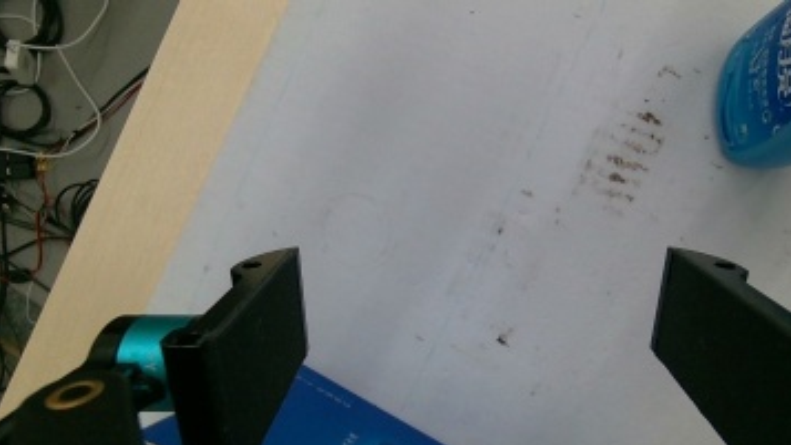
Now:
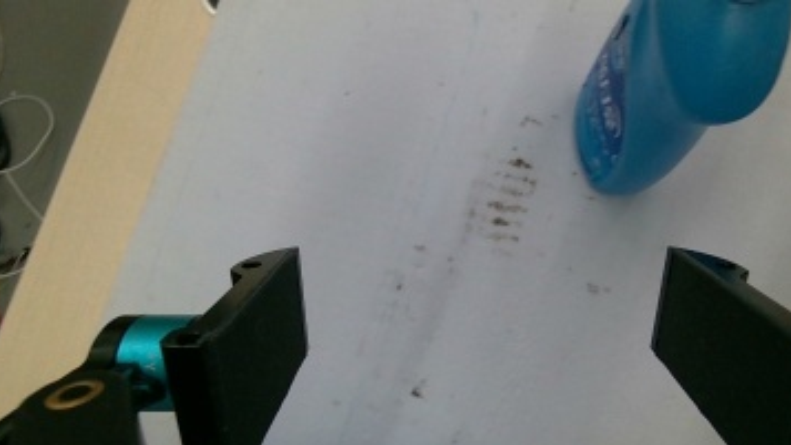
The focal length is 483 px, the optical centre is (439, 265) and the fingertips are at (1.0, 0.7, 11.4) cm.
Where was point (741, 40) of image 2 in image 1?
out of view
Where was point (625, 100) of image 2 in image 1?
out of view
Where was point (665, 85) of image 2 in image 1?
out of view
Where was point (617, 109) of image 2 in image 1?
out of view
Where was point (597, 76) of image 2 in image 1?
[776, 31]
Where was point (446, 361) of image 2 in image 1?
[537, 313]
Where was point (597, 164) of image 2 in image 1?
[743, 132]
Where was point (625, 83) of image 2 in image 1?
out of view
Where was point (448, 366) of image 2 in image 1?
[538, 318]
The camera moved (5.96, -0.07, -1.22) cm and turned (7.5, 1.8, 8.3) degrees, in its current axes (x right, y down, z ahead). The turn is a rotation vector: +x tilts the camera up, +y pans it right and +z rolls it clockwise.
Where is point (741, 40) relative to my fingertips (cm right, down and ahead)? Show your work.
Match in image 1: out of view, so can't triangulate
Depth by eye ≈ 18.3 cm
Right of the camera ≈ 11.6 cm
Down from the camera ≈ -8.6 cm
From the fingertips = (right, down, depth) − fingertips = (11.6, -8.6, 18.3) − (1.0, 0.7, 11.4) = (10.6, -9.3, 6.9) cm
Between the fingers? no
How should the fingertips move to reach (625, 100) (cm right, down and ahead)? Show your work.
Match in image 1: out of view, so can't triangulate
Depth by eye ≈ 25.0 cm
Right of the camera = (x − centre x) × depth / focal length = (625 − 439) × 25.0 / 483 = 9.6 cm
Down from the camera = (y − centre y) × depth / focal length = (100 − 265) × 25.0 / 483 = -8.5 cm
From the fingertips = (right, down, depth) − fingertips = (9.6, -8.5, 25.0) − (1.0, 0.7, 11.4) = (8.6, -9.2, 13.6) cm
Between the fingers? no
